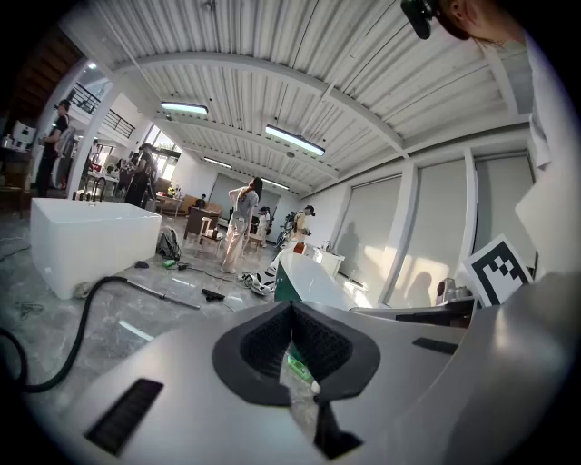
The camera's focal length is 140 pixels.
From the viewpoint of this photo, pixel (300, 152) is 312 centimeters away.
Pixel (299, 154) is at a depth of 313 centimeters.
Looking at pixel (389, 187) and pixel (360, 194), the one further back is pixel (360, 194).
Pixel (389, 187) lies at a distance from pixel (391, 230) of about 99 centimeters.
Seen from the camera, pixel (391, 230) lies at a depth of 179 centimeters.
From pixel (300, 152) to pixel (299, 154) it is 8 centimeters.
As the crow flies, pixel (219, 260) to pixel (360, 194) is 337 centimeters.
